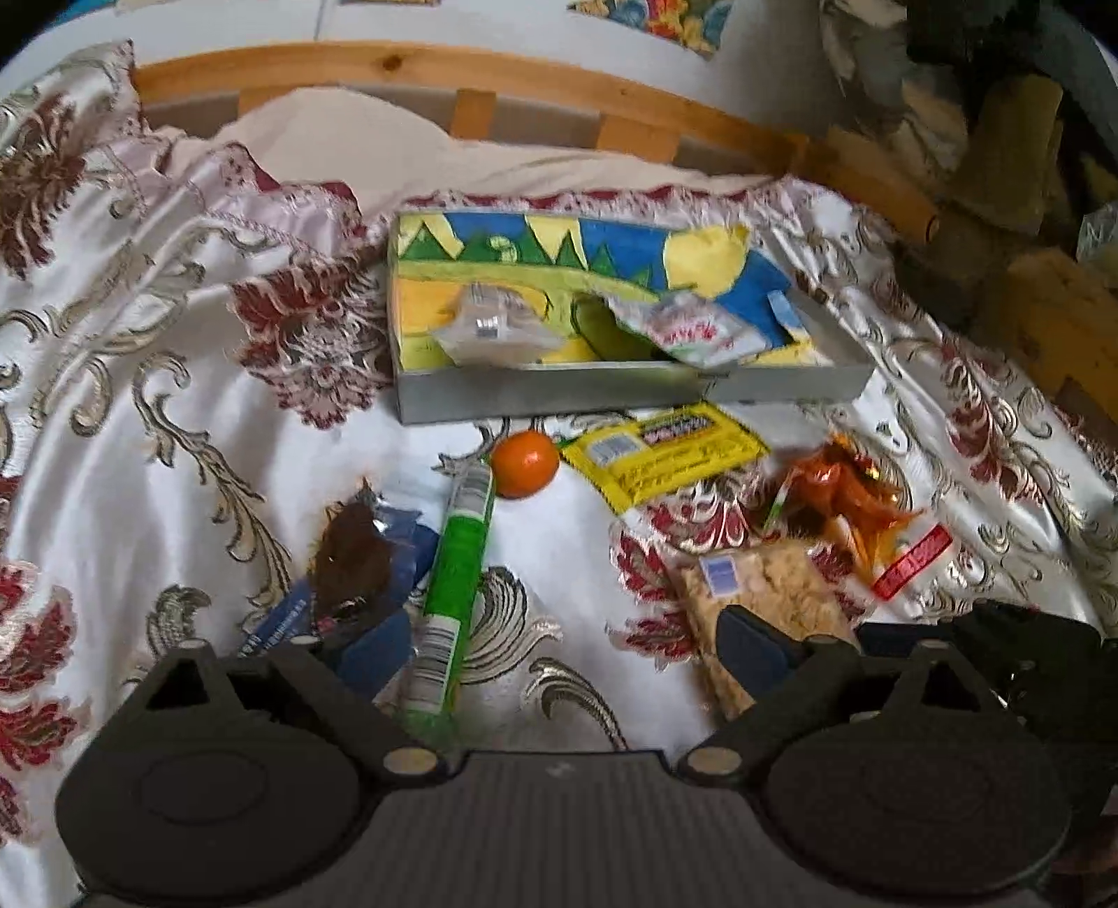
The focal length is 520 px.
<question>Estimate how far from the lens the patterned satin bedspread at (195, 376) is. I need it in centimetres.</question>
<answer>I'd say 21 centimetres.</answer>
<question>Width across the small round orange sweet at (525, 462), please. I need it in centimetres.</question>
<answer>roughly 3 centimetres</answer>
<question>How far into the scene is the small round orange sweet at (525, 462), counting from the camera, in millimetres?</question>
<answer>Its depth is about 233 millimetres.</answer>
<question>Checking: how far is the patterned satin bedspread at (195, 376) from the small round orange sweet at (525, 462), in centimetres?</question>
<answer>Just about 17 centimetres.</answer>
